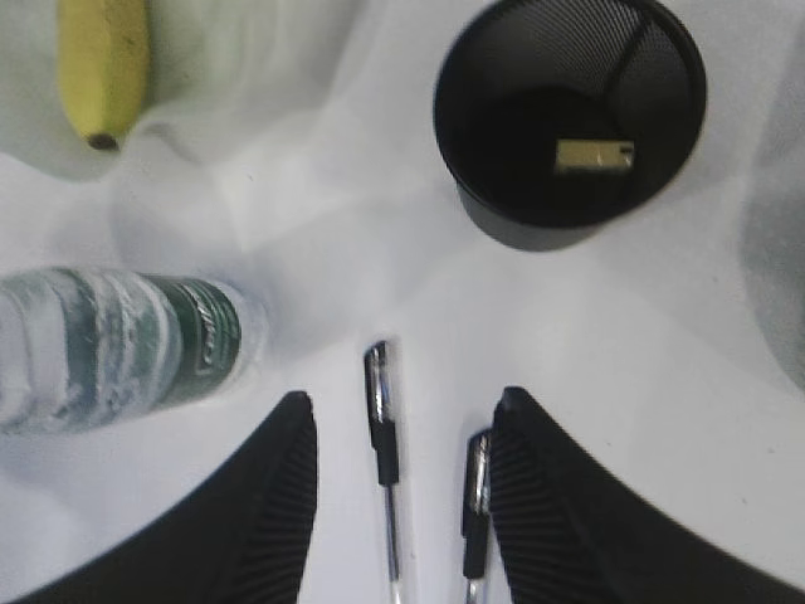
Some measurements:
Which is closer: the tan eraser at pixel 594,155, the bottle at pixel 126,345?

the bottle

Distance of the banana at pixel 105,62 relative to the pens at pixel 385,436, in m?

0.215 m

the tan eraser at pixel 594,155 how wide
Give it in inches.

0.5 in

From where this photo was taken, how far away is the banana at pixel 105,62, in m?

0.285 m

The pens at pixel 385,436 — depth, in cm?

29.0 cm

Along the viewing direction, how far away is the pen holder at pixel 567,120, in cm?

28.5 cm

